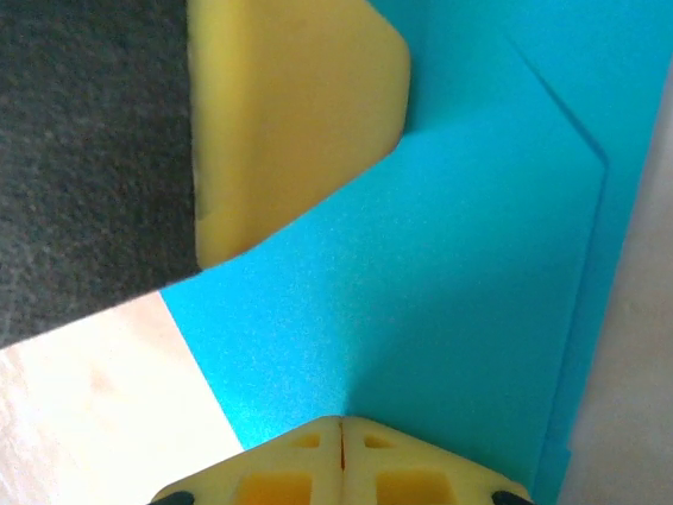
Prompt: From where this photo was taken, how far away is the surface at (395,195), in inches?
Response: 3.0

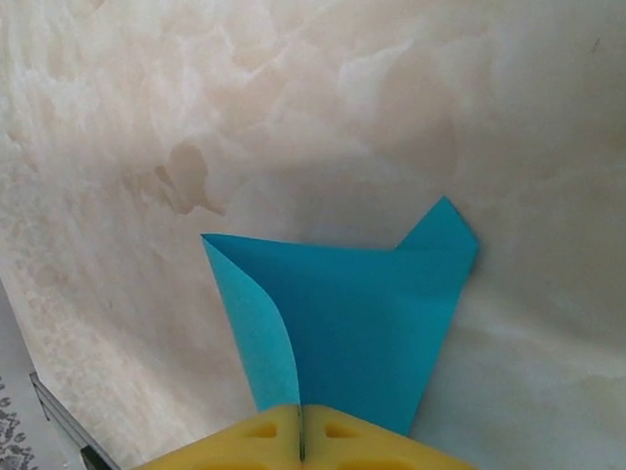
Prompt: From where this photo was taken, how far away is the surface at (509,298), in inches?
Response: 4.2

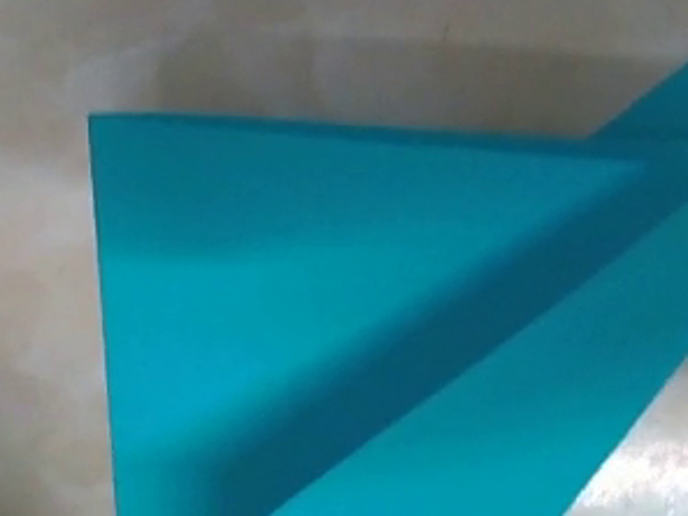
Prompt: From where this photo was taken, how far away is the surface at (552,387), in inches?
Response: 4.2

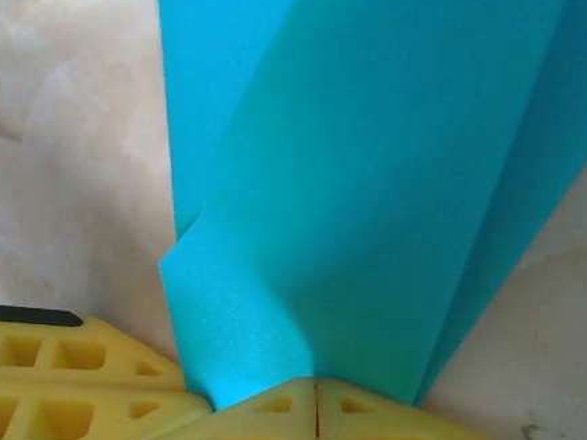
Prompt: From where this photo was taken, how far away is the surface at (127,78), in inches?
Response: 4.1

